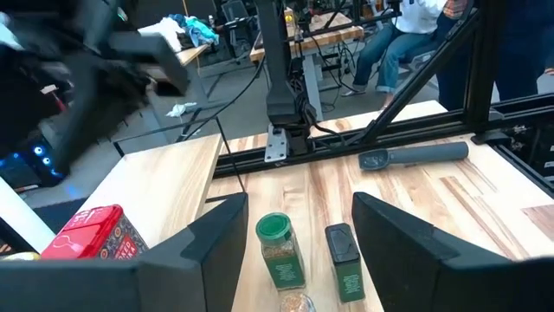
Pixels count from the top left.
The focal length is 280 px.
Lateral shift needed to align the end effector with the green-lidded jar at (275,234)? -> It's 0.6 in left.
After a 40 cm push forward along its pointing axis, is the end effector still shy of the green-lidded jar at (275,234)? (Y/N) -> N.
